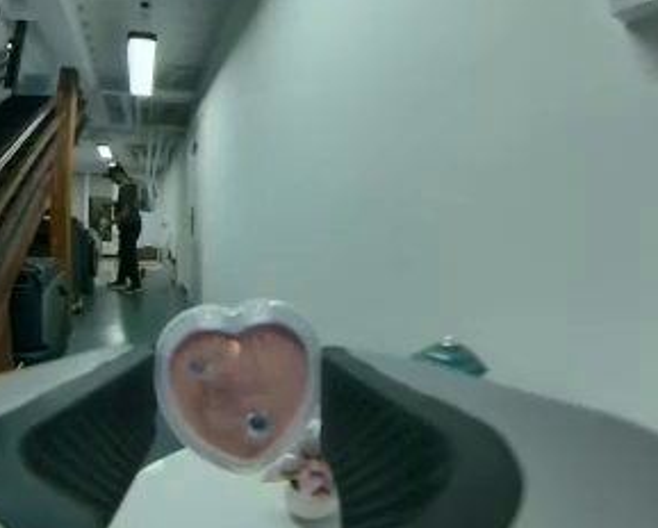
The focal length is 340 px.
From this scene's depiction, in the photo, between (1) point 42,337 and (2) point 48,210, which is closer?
(1) point 42,337

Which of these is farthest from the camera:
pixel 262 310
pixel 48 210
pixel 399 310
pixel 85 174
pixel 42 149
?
pixel 85 174

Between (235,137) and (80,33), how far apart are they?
63.44 inches

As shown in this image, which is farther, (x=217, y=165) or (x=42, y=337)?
(x=217, y=165)

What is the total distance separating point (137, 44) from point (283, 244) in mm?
1776

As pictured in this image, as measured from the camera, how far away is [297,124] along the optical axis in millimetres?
1172

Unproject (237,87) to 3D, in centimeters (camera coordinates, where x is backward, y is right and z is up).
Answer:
(-182.0, -51.7, 105.0)

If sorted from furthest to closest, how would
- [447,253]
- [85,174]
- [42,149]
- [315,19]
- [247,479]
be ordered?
[85,174]
[42,149]
[315,19]
[447,253]
[247,479]

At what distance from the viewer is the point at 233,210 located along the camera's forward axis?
6.631ft

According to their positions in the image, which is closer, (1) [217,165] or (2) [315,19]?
(2) [315,19]

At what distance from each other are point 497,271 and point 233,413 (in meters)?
0.558

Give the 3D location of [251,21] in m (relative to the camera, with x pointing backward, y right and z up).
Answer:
(-1.522, -0.368, 1.301)

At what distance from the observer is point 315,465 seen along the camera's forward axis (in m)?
0.341

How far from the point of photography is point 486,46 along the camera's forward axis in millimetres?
509

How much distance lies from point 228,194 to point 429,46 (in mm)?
1721

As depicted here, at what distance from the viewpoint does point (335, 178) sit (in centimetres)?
98.7

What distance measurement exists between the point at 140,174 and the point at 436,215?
4.556 m

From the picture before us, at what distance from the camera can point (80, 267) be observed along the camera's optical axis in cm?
312.8

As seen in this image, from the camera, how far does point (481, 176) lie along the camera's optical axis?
0.577 metres

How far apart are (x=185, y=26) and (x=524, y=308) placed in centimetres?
282.0

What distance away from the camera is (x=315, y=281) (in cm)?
114.2

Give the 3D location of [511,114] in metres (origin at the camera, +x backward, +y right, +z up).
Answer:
(-0.505, 0.299, 0.218)

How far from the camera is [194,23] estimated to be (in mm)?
2091
